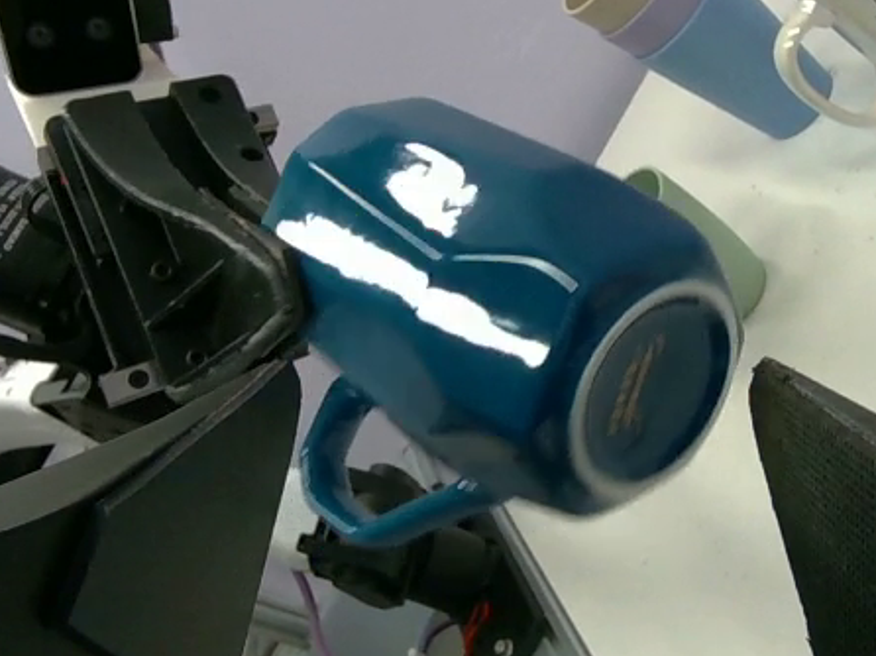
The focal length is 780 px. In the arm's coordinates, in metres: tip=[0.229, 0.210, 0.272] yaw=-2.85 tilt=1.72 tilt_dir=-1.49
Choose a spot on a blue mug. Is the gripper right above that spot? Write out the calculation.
Blue mug: at (541, 325)
Spot straight below the gripper: (521, 352)
Gap right in the picture ≈ 0.012 m
Gap up in the picture ≈ -0.006 m (as if seen from straight overhead; perspective puts the point's pixel above the landing spot)
Picture right, in the arm's axes = (cos(yaw), sin(yaw)) = (cos(-2.85), sin(-2.85)) = (-0.958, -0.287)
Picture up, in the arm's axes = (-sin(yaw), cos(yaw)) = (0.287, -0.958)
Move = gap right · picture right + gap up · picture up = 0.012 · (-0.958, -0.287) + (-0.006) · (0.287, -0.958) = (-0.013, 0.002) m
Target = tip + move = (0.229, 0.210) + (-0.013, 0.002) = (0.216, 0.212) m
Distance to move = √((-0.013)² + 0.002²) = 0.013 m
Lined up (within 0.02 m)? 0.013 < 0.02, so yes
